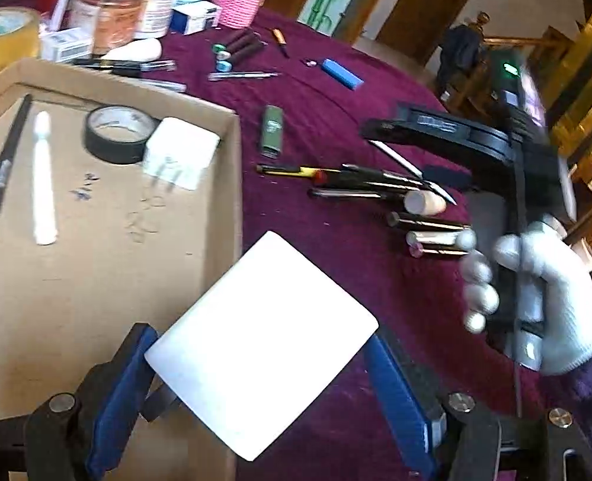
Q1. Give the depth of the flat white square block near (x=264, y=336) relative to the camera.
A. 113 mm B. 237 mm
A1. A.

Q2. Work out how far the cardboard tray near (x=230, y=211) is from the camera's viewpoint.
A. 110 mm B. 57 mm C. 213 mm
A2. C.

Q3. Along the viewing direction, how far away is the blue lighter near (x=341, y=71)?
A. 1097 mm B. 780 mm C. 555 mm D. 394 mm
A3. C.

Q4. Compute the depth of the white marker near (x=43, y=182) in camera coordinates.
A. 188 mm B. 271 mm
A4. A.

Q5. How much distance lies between the cardboard tray near (x=230, y=211) and the white marker near (x=43, y=182), point to point?
A. 72 mm B. 124 mm
A5. B.

Q6. Is the camera more than 500 mm away from the white plug near (x=181, y=153)?
A. Yes B. No
A6. B.

